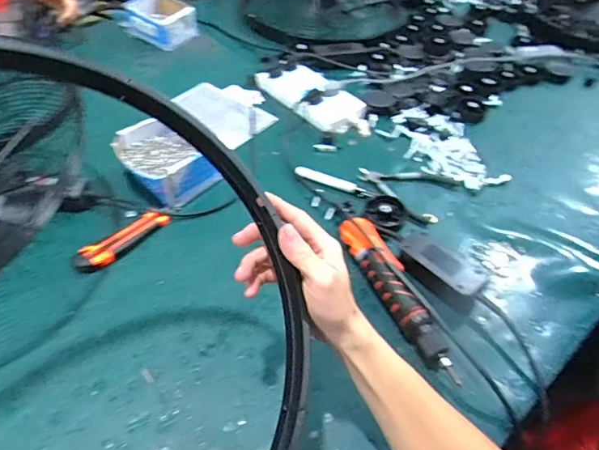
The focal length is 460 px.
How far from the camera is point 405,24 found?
46.08 inches

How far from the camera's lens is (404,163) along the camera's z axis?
79.6cm

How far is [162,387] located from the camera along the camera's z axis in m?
0.531

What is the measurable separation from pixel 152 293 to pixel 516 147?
2.537 ft

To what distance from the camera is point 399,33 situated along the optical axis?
3.814 ft

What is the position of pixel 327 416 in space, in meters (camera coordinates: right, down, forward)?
(0.030, 0.210, 0.508)

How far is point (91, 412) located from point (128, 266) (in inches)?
7.99

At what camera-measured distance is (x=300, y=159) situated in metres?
0.809

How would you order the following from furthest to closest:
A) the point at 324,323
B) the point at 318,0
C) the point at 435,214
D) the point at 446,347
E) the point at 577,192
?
1. the point at 318,0
2. the point at 577,192
3. the point at 435,214
4. the point at 446,347
5. the point at 324,323

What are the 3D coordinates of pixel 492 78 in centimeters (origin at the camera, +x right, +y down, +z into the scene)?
(42.9, -32.7, 101.4)

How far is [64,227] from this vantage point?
0.667 m

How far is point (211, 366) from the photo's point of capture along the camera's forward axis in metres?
0.551

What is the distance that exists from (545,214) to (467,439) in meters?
0.436

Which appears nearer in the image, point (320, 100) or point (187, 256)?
point (187, 256)

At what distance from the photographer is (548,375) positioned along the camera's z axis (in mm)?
546

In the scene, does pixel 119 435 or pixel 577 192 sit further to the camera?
pixel 577 192

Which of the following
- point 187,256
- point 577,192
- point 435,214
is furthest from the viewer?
point 577,192

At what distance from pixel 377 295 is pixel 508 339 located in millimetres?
166

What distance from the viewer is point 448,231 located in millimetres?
694

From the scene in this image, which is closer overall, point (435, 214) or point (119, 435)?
point (119, 435)

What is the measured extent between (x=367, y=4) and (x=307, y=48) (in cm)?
21.2

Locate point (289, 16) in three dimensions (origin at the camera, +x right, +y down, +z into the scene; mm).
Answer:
(-28, -572, 1234)

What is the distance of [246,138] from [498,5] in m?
1.030
